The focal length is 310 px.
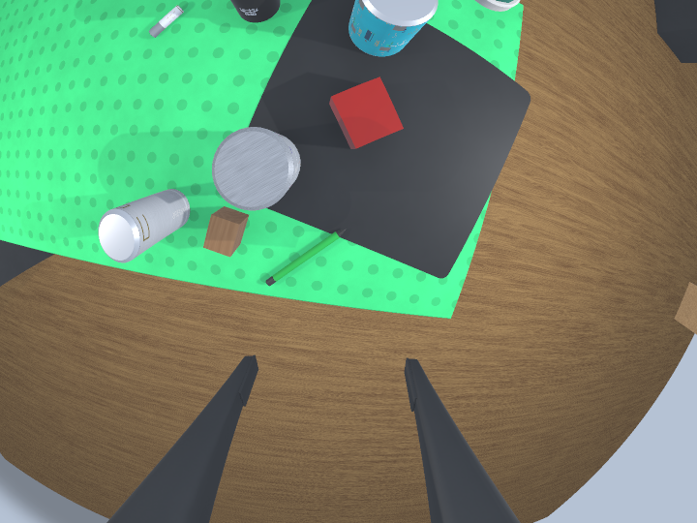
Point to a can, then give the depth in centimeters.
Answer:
(255, 168), 24.3 centimeters

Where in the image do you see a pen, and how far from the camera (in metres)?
(304, 257), 0.381 metres

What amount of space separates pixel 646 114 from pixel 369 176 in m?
1.90

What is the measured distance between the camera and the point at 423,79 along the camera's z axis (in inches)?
12.75

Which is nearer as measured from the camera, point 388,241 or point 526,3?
point 388,241

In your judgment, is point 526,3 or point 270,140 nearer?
point 270,140

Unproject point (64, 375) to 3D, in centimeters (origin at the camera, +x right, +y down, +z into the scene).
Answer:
(-174.7, 69.9, 120.3)

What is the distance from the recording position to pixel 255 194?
0.822 feet

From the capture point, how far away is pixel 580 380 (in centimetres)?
160.4

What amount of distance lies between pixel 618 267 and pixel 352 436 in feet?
5.95

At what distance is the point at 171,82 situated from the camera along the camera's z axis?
29.3cm

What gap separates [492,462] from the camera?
1.82 metres

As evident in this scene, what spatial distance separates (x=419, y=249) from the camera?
1.321 feet

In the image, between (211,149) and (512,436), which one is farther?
(512,436)

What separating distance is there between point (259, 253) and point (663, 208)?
7.656 feet

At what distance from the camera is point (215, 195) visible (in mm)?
351

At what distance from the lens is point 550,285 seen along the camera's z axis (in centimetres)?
126.5

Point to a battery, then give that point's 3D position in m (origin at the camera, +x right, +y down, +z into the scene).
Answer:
(166, 21), at (-0.228, -0.300, 0.250)

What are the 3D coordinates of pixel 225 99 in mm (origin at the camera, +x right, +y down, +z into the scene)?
(-148, -195, 311)

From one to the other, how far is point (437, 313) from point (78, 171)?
583 mm

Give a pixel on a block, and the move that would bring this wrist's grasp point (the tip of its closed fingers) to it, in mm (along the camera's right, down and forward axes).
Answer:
[226,230], offset (-127, -79, 191)
